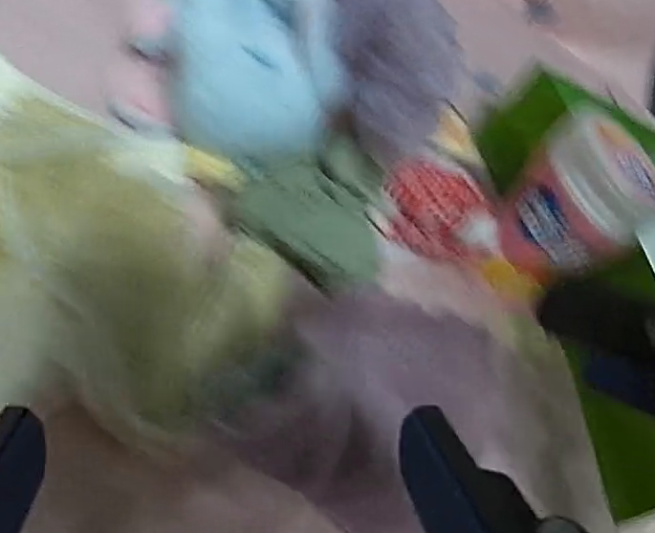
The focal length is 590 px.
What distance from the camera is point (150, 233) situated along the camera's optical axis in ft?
0.559

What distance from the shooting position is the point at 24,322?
0.458 feet

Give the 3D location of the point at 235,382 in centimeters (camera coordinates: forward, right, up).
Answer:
(16.7, -2.6, -3.4)

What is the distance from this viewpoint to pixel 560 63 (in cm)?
60.3

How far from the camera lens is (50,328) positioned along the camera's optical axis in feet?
0.450

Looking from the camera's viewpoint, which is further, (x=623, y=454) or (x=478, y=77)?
(x=478, y=77)

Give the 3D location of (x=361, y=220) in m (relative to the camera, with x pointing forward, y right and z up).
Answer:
(0.247, 0.015, 0.019)

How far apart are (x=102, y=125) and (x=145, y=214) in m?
0.082

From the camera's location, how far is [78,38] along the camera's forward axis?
0.831ft

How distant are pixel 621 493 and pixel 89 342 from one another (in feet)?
0.893

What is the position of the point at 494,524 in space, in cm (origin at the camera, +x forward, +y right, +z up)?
(7.9, 2.6, -3.8)

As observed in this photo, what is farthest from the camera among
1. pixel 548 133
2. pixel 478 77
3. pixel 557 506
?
pixel 478 77

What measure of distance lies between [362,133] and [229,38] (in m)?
0.067

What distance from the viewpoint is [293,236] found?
22.3 centimetres

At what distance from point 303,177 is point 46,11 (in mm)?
159

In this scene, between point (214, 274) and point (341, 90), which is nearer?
point (214, 274)

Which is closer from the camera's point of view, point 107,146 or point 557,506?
point 107,146

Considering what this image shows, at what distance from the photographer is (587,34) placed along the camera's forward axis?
0.672 metres

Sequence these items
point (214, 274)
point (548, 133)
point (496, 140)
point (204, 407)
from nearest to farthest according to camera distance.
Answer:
1. point (204, 407)
2. point (214, 274)
3. point (548, 133)
4. point (496, 140)

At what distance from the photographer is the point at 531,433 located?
0.271 metres

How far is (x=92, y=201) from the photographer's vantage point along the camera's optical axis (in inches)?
6.89

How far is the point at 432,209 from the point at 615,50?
2.011ft

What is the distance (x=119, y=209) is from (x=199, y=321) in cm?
4.4
